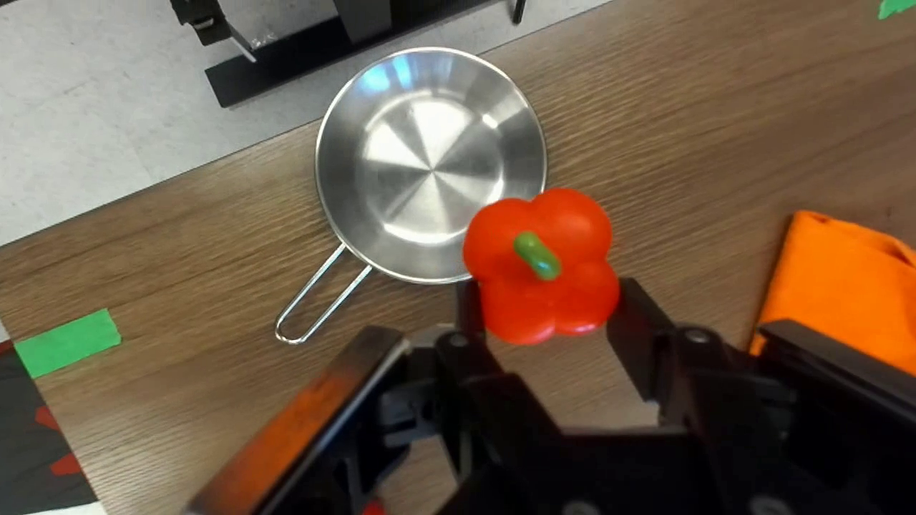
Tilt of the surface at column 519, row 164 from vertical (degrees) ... 50°
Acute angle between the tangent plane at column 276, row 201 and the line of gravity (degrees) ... 90°
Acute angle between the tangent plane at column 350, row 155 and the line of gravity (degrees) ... 53°
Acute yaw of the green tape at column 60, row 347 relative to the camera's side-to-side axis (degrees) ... 22°
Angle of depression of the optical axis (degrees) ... 81°
